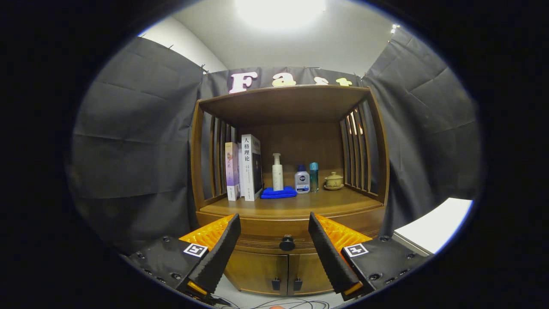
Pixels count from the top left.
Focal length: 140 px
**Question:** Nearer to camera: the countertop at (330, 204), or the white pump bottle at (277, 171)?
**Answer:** The countertop

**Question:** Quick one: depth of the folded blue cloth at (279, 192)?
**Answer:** 507 mm

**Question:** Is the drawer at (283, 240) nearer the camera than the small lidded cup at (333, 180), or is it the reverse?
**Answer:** The drawer

